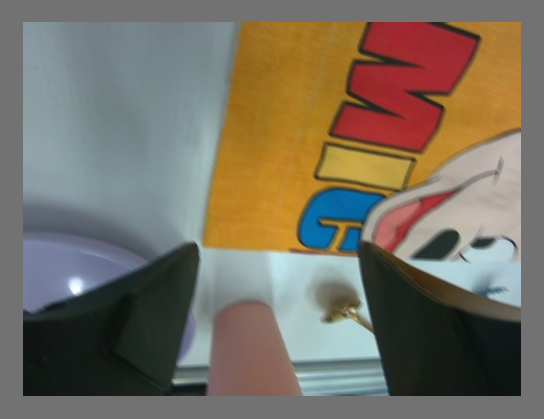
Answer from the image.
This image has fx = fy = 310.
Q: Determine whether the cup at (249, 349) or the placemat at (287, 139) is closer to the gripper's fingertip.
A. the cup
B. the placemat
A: B.
